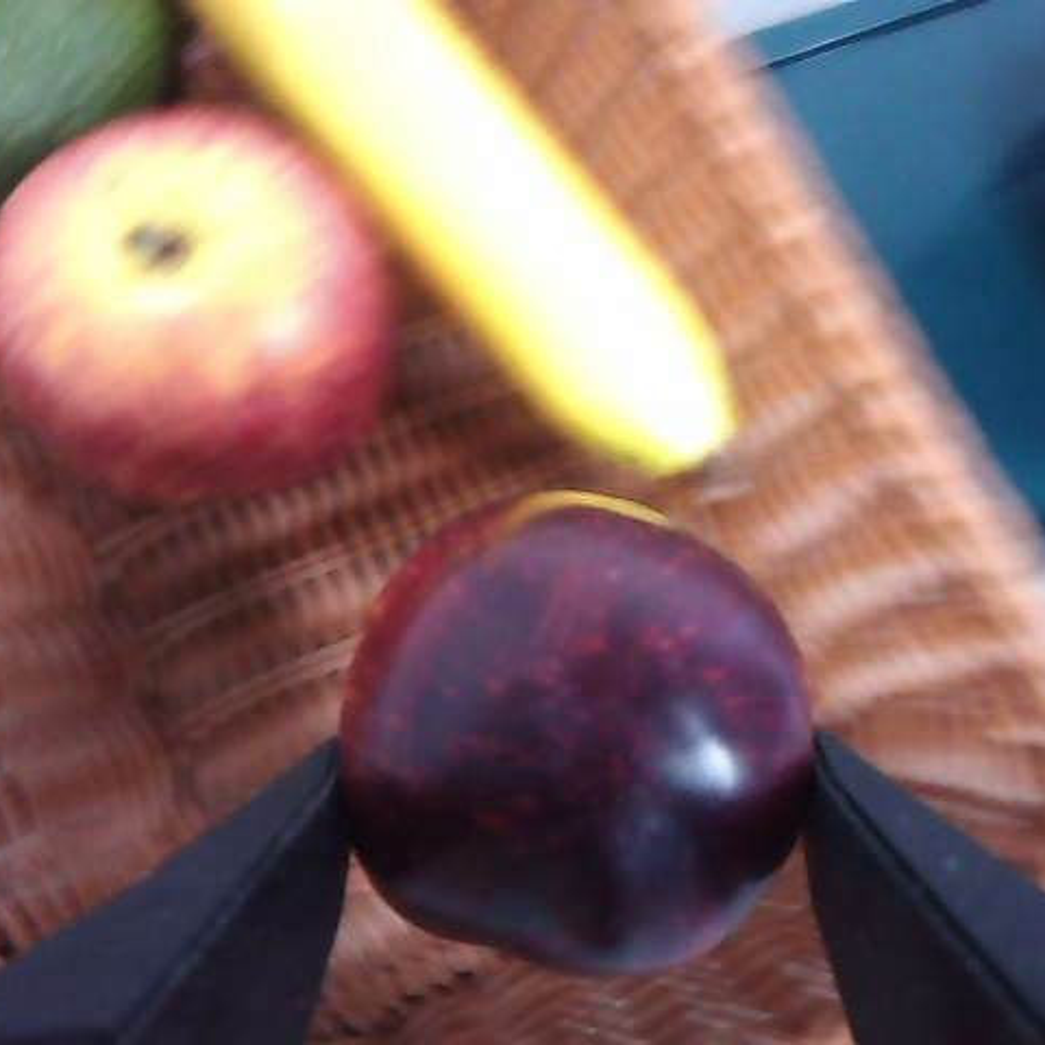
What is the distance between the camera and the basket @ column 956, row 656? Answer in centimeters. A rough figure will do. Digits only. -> 19
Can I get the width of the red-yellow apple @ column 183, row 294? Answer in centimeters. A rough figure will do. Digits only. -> 7
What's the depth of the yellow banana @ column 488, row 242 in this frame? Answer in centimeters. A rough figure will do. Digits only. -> 20
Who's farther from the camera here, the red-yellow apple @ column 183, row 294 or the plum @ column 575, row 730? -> red-yellow apple
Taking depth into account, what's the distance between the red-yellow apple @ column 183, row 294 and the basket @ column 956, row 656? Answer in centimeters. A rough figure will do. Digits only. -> 15
